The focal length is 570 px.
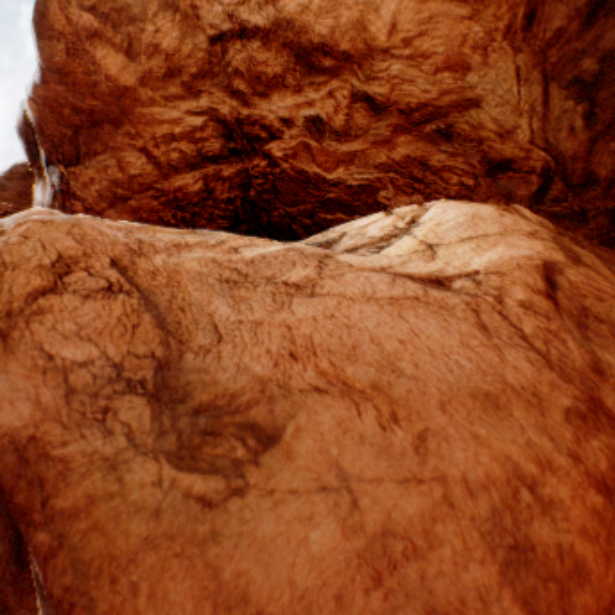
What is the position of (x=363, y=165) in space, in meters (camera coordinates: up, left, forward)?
(4.58, -1.74, 17.81)

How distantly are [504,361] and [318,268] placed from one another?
214 centimetres

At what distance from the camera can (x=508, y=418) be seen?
4.85m

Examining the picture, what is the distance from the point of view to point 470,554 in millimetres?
4118

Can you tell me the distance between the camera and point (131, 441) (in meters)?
4.67

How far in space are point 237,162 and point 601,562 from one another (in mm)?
17256

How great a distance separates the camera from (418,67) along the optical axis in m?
15.4

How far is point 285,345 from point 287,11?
42.3 feet

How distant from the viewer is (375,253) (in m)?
7.67

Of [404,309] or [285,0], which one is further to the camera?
[285,0]

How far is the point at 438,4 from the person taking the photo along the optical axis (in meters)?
14.7

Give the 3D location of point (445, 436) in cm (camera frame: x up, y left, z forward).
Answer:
(-95, -105, 467)

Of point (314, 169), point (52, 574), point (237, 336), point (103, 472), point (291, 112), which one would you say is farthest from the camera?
point (314, 169)

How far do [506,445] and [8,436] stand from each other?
382cm

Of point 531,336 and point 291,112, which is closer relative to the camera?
point 531,336

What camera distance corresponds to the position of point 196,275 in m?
6.13

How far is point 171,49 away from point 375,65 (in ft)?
20.4

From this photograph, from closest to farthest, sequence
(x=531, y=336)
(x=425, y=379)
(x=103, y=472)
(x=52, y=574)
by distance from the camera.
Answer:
(x=52, y=574)
(x=103, y=472)
(x=425, y=379)
(x=531, y=336)

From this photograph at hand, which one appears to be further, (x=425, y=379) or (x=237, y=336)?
(x=237, y=336)

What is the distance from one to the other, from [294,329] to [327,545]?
200cm

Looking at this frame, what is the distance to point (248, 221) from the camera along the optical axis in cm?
2159

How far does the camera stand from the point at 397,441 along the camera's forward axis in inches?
183

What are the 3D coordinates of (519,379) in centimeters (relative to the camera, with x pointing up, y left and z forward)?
(-57, -182, 519)
